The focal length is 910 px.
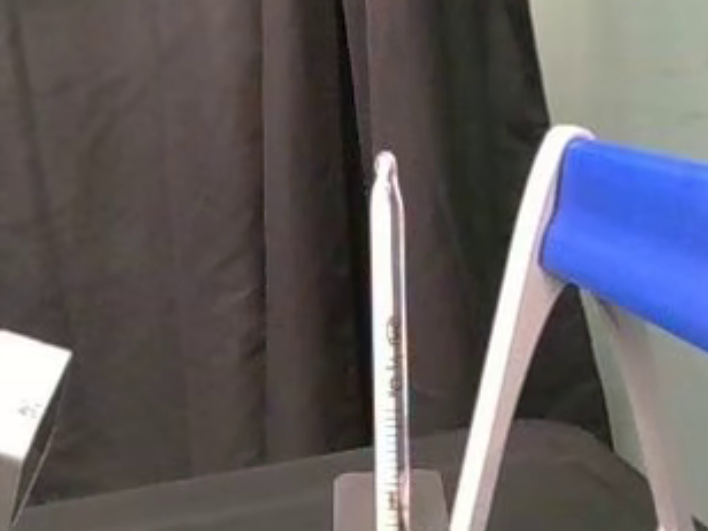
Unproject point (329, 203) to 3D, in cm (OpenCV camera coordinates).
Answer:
(-2.8, -7.2, 102.3)

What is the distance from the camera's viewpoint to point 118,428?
4.110ft

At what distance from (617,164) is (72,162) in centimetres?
90.5

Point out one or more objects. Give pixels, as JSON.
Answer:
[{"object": "rod", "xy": [387, 345]}]

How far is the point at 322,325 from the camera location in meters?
1.044

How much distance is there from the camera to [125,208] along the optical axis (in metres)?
1.183

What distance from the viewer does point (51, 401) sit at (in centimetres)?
25.4

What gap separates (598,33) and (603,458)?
640 millimetres

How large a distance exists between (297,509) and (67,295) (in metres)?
0.669

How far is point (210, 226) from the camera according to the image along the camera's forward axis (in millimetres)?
1116

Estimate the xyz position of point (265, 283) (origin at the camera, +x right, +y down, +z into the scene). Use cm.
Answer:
(-10.7, 2.0, 110.1)

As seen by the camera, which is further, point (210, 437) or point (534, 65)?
point (210, 437)

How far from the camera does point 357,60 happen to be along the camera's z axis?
0.934 meters

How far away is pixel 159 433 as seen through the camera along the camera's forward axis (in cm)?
124.3

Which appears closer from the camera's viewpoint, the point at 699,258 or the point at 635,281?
the point at 699,258

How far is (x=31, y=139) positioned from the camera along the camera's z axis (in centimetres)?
117.9

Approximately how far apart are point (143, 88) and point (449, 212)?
1.548 ft
